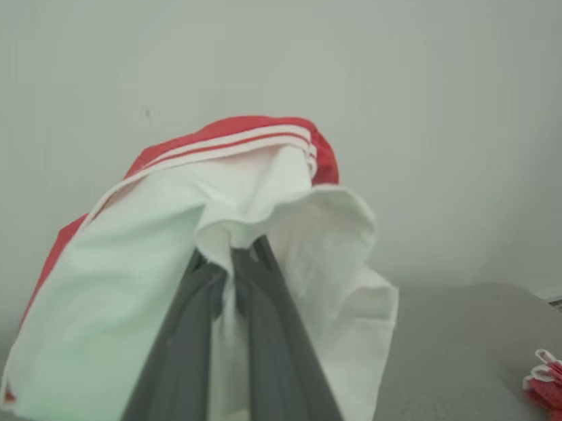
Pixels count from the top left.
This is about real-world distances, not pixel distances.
1. How far is point [153, 13] away from point [492, 304]?
27.9 inches
2. How far does the camera sit from point [244, 64]?
15.8 inches
3. Out of point [153, 13] and point [11, 320], which is closer in?
Point [153, 13]
4. Point [492, 235] — depth?
32.5 inches
5. Nearer to camera: point [406, 56], or point [492, 304]?
Point [406, 56]
